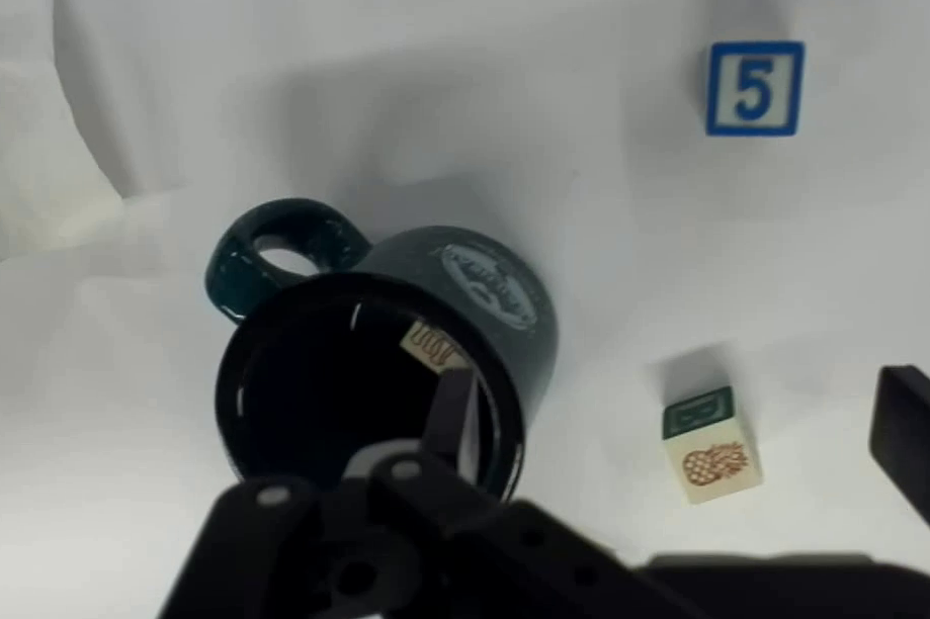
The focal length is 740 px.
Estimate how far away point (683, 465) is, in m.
0.289
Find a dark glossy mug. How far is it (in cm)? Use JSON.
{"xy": [420, 303], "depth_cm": 22.0}
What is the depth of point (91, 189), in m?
0.316
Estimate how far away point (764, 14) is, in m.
0.263
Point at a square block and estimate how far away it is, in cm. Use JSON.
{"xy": [753, 71], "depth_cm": 24.0}
